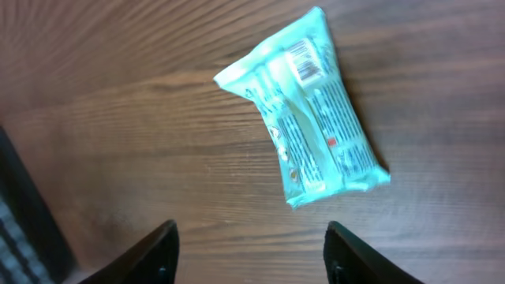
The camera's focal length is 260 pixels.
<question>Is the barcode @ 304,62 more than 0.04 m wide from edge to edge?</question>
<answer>No.</answer>
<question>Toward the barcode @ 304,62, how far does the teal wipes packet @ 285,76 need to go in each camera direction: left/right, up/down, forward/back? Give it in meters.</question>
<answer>right 0.012, up 0.007, back 0.006</answer>
